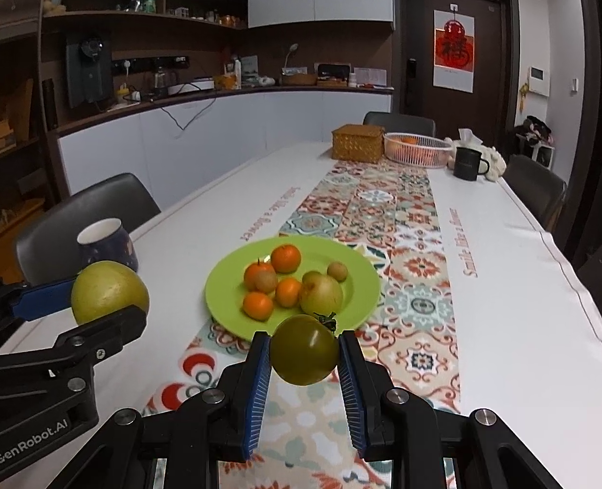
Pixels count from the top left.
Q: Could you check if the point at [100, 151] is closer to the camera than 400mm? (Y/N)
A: N
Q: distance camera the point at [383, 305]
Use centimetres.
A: 35.7
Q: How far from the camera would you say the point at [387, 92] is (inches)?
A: 69.3
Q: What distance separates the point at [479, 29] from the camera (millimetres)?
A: 1580
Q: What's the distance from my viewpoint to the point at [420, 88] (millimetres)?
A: 2012
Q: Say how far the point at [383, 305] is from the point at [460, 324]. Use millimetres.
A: 101
